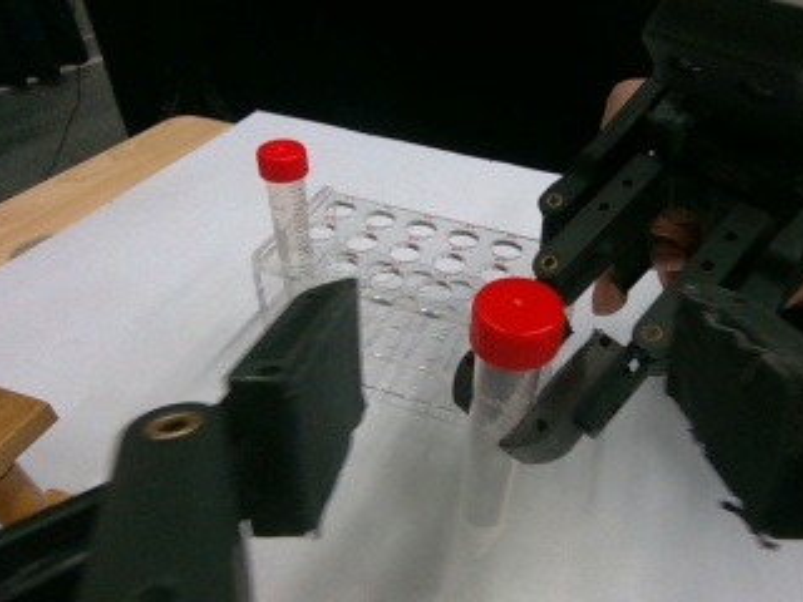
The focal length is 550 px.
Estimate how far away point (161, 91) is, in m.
1.320
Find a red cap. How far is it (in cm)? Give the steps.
Pixel: (515, 312)
Edge pixels: (473, 323), (563, 323)
Apparent size = 563 - 473 = 90 px
Real size ~ 2.0 cm
Depth = focal length * real size / apparent size = 550 * 2.0 / 90 = 12.2 cm
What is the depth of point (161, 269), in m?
0.358
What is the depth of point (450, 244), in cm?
28.9
